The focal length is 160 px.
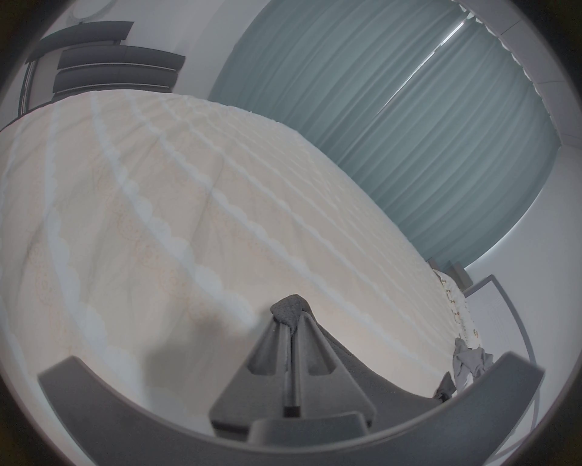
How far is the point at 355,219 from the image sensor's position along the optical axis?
399 millimetres

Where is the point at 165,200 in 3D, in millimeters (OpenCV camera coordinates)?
(-112, -29, 117)

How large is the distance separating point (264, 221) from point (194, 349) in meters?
0.140

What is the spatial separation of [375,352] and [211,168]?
0.308 meters

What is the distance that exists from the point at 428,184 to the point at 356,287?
4.686 ft

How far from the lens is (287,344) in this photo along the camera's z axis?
0.064m

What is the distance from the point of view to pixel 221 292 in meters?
0.103

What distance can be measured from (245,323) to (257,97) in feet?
6.086

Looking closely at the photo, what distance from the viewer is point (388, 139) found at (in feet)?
3.345

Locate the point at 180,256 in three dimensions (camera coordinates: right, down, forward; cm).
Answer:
(-7.9, 1.7, 10.0)

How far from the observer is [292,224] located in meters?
0.210

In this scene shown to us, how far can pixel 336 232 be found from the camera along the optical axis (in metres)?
0.279

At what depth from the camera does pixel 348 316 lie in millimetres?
161

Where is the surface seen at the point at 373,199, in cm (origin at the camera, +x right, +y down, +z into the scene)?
(73.5, -30.3, 127.7)

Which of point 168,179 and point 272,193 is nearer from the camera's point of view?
point 168,179

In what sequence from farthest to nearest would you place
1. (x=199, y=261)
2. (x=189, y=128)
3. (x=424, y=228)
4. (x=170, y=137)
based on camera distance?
(x=424, y=228)
(x=189, y=128)
(x=170, y=137)
(x=199, y=261)

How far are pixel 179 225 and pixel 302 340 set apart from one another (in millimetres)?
123

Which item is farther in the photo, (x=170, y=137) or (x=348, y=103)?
(x=348, y=103)

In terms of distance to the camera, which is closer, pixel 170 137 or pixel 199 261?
pixel 199 261

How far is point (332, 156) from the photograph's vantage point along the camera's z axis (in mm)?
1258

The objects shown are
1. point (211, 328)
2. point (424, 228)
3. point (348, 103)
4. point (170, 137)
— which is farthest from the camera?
point (424, 228)

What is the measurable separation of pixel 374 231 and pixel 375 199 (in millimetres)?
1010

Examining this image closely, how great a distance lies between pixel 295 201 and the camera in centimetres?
25.6
